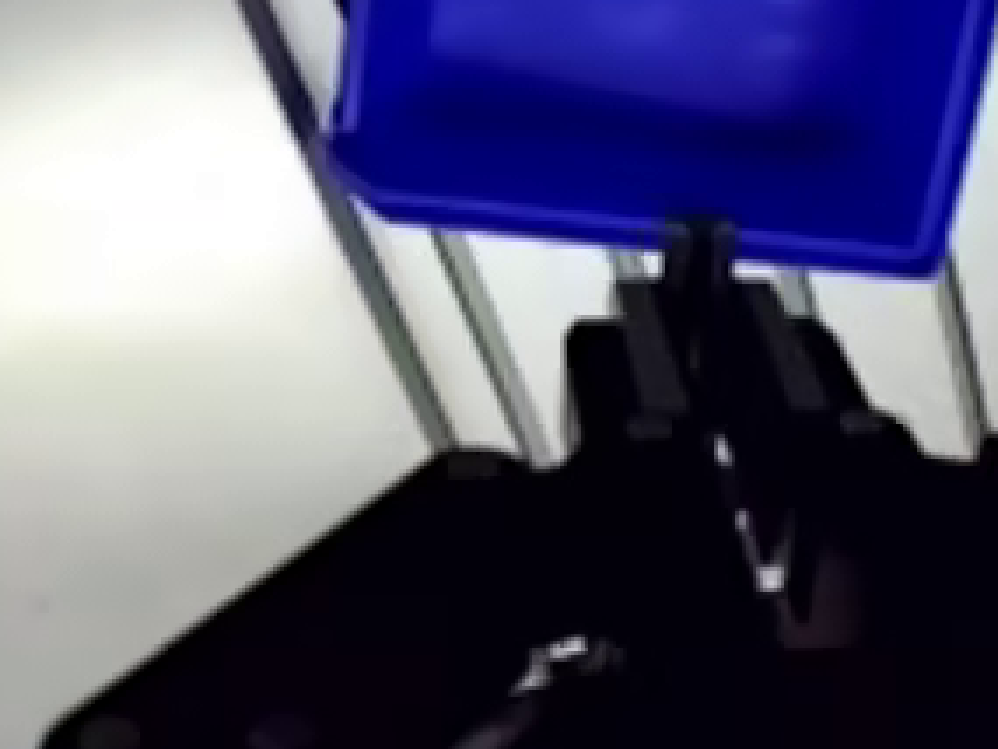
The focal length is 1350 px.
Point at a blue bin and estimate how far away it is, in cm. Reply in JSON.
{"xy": [670, 33], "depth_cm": 40.0}
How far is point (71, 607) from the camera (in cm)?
45.7
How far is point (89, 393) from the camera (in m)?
0.429
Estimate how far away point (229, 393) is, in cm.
42.9
